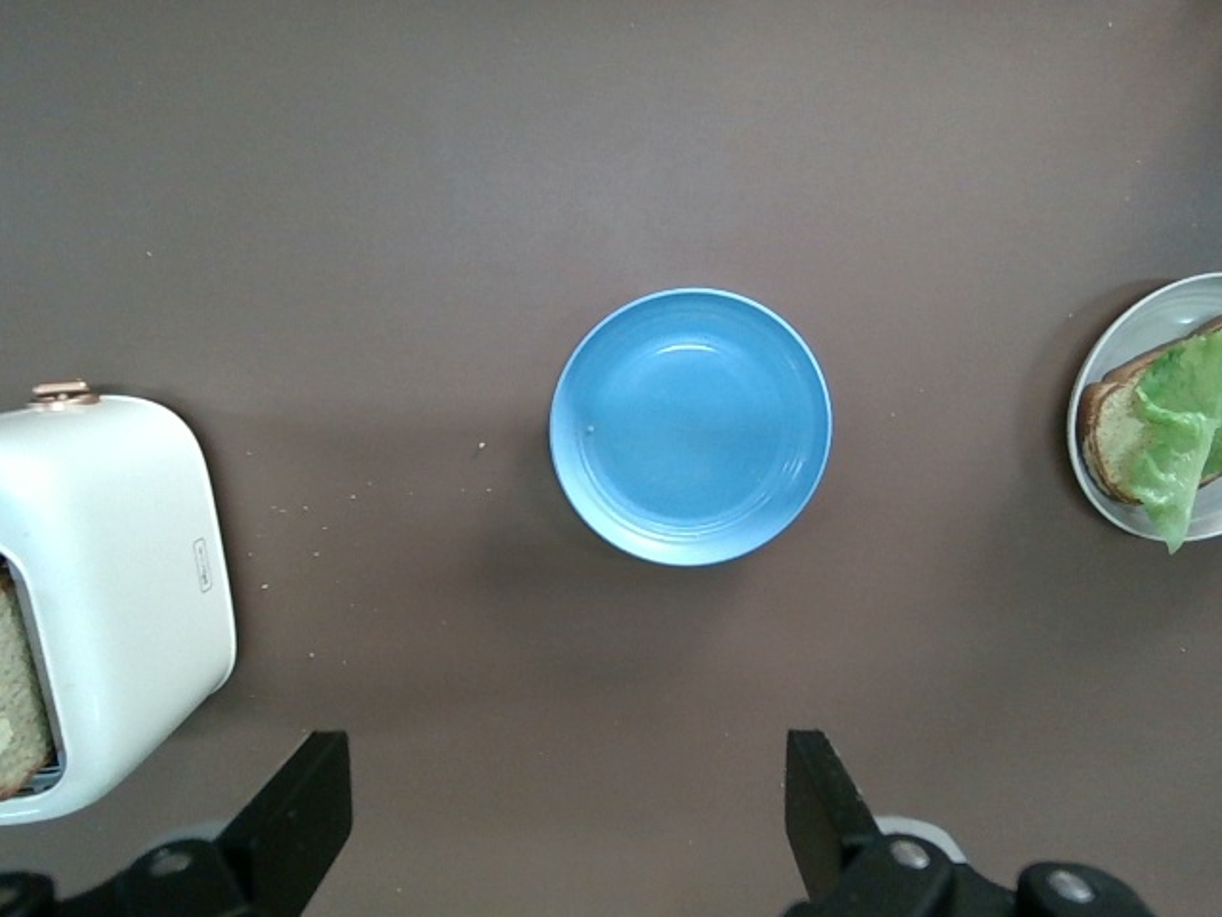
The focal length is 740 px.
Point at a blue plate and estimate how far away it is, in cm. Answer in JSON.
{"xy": [690, 405], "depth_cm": 53.2}
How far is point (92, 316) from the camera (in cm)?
50.7
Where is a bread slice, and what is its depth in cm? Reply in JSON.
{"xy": [1110, 421], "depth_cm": 53.0}
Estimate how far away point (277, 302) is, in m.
0.510
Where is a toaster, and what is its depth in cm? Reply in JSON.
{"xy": [111, 554], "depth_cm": 41.4}
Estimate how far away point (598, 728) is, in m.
0.596
